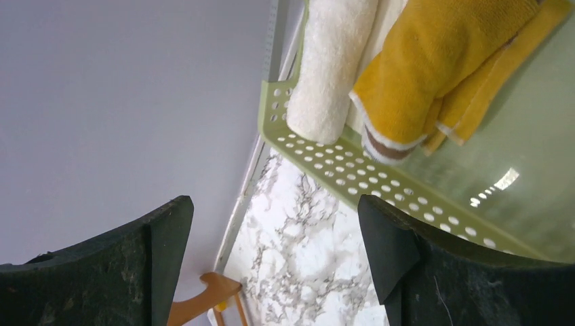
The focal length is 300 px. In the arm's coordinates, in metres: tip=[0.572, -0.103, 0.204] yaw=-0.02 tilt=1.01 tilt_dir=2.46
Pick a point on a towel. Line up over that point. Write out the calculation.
Towel: at (442, 67)
Where the gripper would land: (405, 155)
Gap right in the image: about 0.022 m
Gap up in the image: about 0.063 m
Image right, in the arm's axes = (cos(yaw), sin(yaw)) = (cos(-0.02), sin(-0.02)) = (1.000, -0.020)
Image up, in the arm's axes = (-sin(yaw), cos(yaw)) = (0.020, 1.000)
Move = gap right * image right + gap up * image up = 0.022 * (1.000, -0.020) + 0.063 * (0.020, 1.000) = (0.023, 0.063) m
New position = tip + move = (0.572, -0.103) + (0.023, 0.063) = (0.595, -0.040) m
Distance to move = sqrt(0.023^2 + 0.063^2) = 0.067 m
Lined up already (within 0.02 m)? 0.067 >= 0.02, so no
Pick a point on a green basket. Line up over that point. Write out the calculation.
Green basket: at (336, 163)
Where the gripper would land: (405, 155)
Gap right in the image: about -0.073 m
Gap up in the image: about -0.026 m
Image right, in the arm's axes = (cos(yaw), sin(yaw)) = (cos(-0.02), sin(-0.02)) = (1.000, -0.020)
Image up, in the arm's axes = (-sin(yaw), cos(yaw)) = (0.020, 1.000)
Move = gap right * image right + gap up * image up = -0.073 * (1.000, -0.020) + (-0.026) * (0.020, 1.000) = (-0.074, -0.025) m
New position = tip + move = (0.572, -0.103) + (-0.074, -0.025) = (0.498, -0.128) m
Distance to move = sqrt((-0.074)^2 + (-0.025)^2) = 0.078 m
Lined up already (within 0.02 m)? 0.078 >= 0.02, so no
